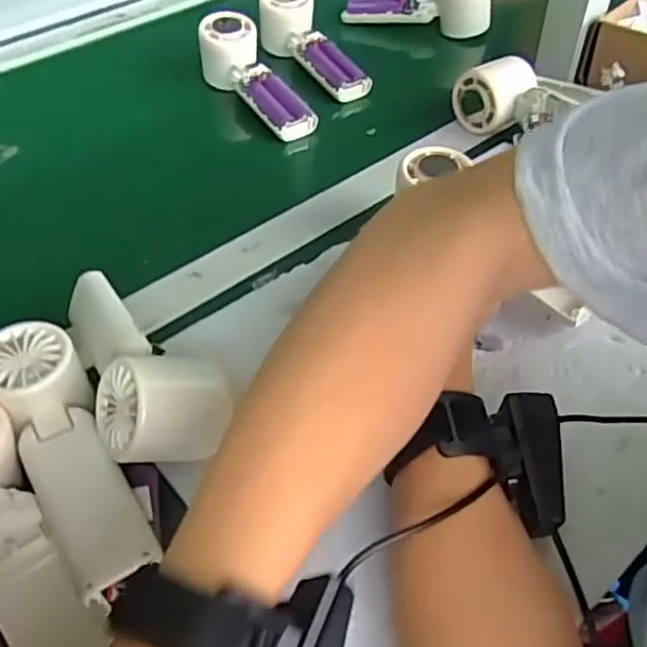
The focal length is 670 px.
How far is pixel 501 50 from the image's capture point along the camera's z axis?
150.5cm

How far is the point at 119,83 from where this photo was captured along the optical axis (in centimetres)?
72.3

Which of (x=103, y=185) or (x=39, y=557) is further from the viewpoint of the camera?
(x=103, y=185)

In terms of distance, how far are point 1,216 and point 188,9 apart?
1.200 ft

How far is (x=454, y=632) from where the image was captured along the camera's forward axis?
276 mm

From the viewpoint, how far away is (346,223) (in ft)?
1.757

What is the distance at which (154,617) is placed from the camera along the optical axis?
0.715 feet

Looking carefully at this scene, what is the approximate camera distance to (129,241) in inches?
28.07

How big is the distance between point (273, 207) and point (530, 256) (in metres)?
0.488

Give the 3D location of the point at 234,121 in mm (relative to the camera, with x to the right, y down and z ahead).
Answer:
(-93, -210, 706)

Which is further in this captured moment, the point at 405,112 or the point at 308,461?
the point at 405,112

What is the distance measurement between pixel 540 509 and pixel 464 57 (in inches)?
24.17

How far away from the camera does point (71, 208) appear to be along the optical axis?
0.684 m

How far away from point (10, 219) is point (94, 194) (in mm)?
84

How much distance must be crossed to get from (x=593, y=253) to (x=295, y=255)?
28.5 cm

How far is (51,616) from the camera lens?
1.017 feet

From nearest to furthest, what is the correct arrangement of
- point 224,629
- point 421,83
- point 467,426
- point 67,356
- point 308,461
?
point 224,629 → point 308,461 → point 467,426 → point 67,356 → point 421,83

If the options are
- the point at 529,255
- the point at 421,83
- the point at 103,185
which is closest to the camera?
the point at 529,255

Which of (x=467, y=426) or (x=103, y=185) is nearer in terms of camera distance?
(x=467, y=426)

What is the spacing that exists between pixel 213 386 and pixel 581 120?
0.737 ft

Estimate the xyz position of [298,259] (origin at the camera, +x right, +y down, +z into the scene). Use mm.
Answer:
(-19, -47, 501)

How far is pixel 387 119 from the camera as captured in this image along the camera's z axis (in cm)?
69.6

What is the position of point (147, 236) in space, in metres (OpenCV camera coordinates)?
(-0.189, -0.093, 0.721)
